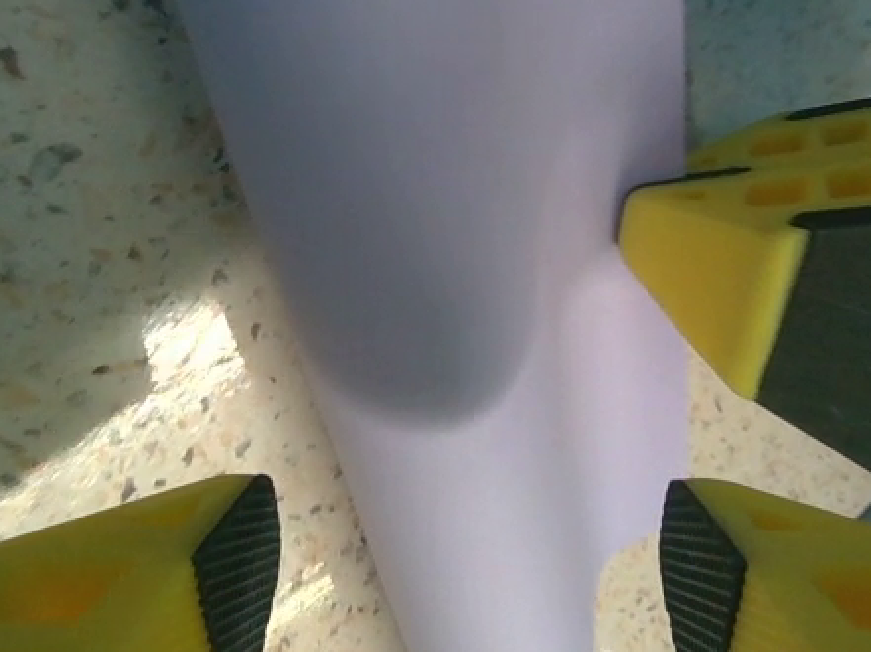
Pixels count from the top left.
the lavender paper sheet at pixel (518, 390) forward offset from the jaw tips along the gripper's pointing direction = 41 mm.
left/right shift for the lavender paper sheet at pixel (518, 390) = 9 mm to the right.
